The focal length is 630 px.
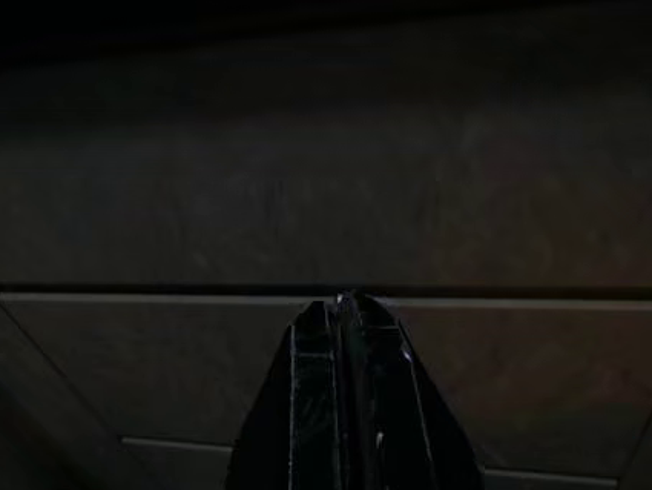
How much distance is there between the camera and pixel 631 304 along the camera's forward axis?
366 millimetres

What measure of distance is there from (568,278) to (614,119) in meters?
0.11

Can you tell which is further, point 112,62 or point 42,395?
point 42,395

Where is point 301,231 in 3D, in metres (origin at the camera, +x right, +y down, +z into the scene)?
(-0.014, -0.008, 0.361)

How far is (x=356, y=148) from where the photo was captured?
0.31m

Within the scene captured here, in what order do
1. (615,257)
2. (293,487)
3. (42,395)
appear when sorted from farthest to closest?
1. (42,395)
2. (615,257)
3. (293,487)

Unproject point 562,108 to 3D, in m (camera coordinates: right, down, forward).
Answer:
(0.103, -0.060, 0.276)

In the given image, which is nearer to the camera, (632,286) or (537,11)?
(537,11)

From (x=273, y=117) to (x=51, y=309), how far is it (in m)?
0.28

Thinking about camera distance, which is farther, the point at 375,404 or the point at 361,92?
the point at 361,92

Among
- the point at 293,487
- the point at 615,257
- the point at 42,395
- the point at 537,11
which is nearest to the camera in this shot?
the point at 293,487

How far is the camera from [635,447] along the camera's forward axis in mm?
490

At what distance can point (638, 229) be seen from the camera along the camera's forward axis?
32.3cm

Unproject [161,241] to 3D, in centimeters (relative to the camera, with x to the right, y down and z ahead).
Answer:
(-10.4, -0.2, 38.9)

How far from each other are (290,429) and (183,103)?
257 mm

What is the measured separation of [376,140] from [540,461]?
1.187 ft

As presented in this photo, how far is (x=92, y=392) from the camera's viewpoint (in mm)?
573

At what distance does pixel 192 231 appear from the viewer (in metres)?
0.38

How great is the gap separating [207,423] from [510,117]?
0.43 metres

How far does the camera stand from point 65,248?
16.20 inches

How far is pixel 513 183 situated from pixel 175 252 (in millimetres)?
210

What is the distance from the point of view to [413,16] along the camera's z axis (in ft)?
0.83

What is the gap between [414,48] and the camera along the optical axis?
0.26m
